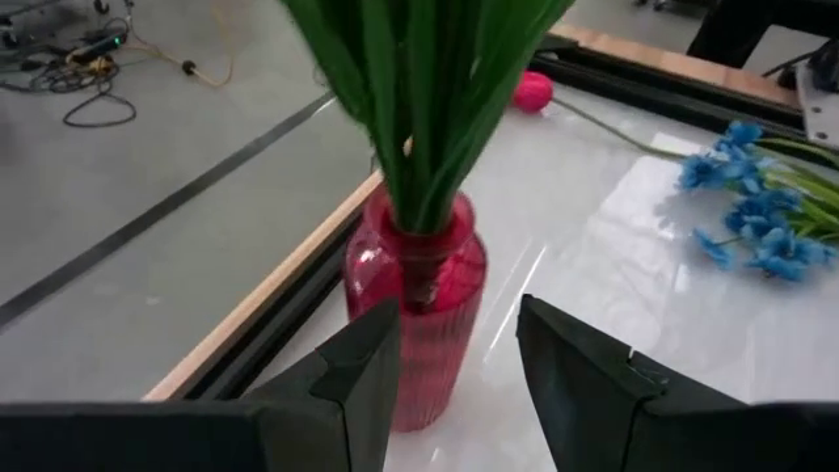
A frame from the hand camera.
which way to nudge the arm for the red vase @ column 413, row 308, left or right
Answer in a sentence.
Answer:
To grasp the red vase @ column 413, row 308, the jaws have to slide left.
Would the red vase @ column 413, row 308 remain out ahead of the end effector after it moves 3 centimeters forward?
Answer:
no
